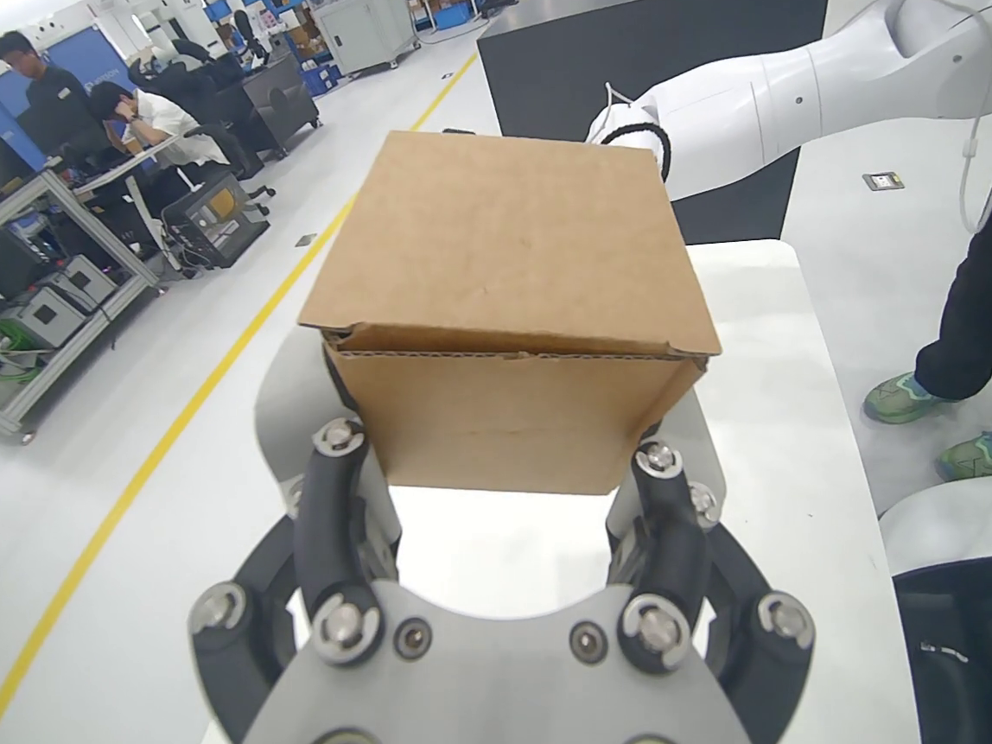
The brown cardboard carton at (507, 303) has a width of 3 in.
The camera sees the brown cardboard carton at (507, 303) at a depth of 3 in.
